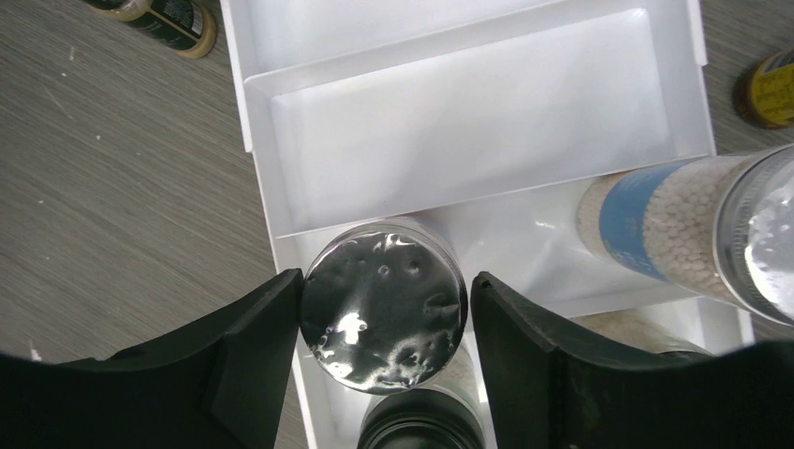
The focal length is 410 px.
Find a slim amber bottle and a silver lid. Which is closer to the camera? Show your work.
Slim amber bottle: at (765, 84), depth ≈ 22.7 cm
Silver lid: at (384, 306), depth ≈ 13.2 cm
Depths: 13.2 < 22.7
Answer: silver lid
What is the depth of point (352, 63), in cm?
26.6
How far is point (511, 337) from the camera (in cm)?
10.3
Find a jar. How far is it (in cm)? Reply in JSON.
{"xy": [687, 220], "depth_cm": 14.7}
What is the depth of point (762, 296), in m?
0.120
